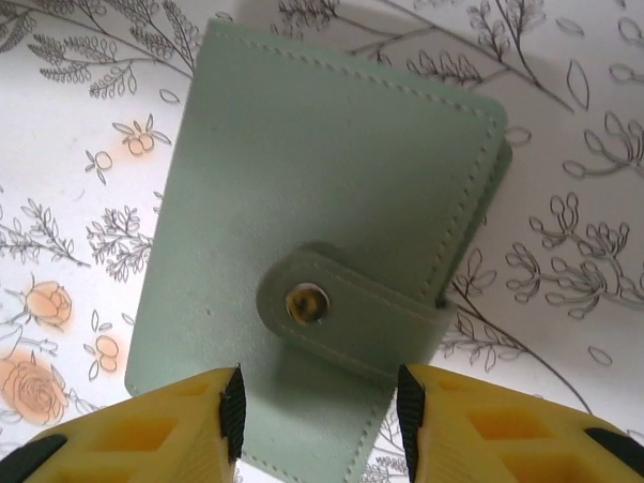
Operator: Tell me the along-axis distance from the gripper's tips to the card holder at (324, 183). A rough figure will do. Tell me briefly.
Robot: Looks like 17 millimeters.
Operator: What would it take, sideways and vertically, for the arm to point at the card holder? A rough figure will do. Tell me briefly.
Robot: Approximately 1 millimeter right and 41 millimeters up.
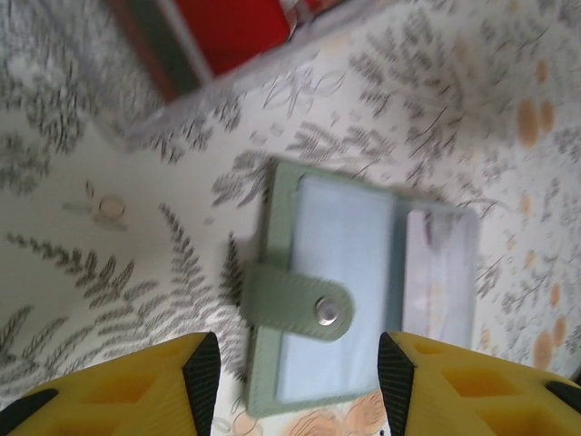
Operator: Tell me the along-axis distance from the gripper's tips to the striped block at (218, 36). A rough figure will do. Tell me briefly.
Robot: Looks like 29 millimeters.
Operator: What would it take, sideways and vertically, for the arm to point at the striped block at (218, 36)? A rough figure will do. Tell me briefly.
Robot: Approximately 21 millimeters left and 74 millimeters up.
